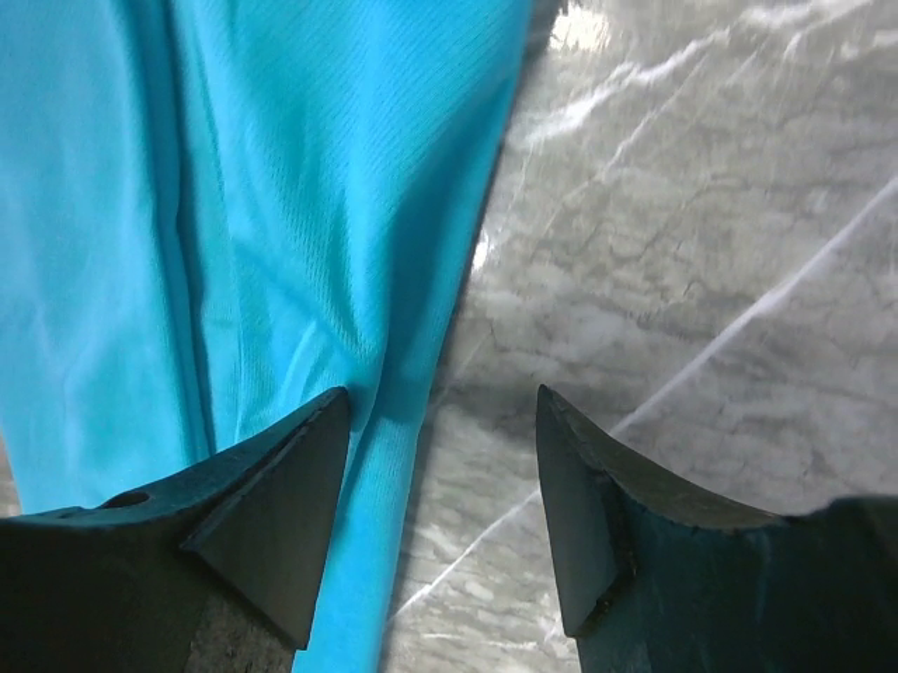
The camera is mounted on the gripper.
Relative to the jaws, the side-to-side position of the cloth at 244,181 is 0.05 m left.
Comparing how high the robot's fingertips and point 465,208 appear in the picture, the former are lower.
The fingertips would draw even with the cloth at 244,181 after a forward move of 0.05 m.
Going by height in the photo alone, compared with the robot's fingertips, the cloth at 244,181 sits higher.
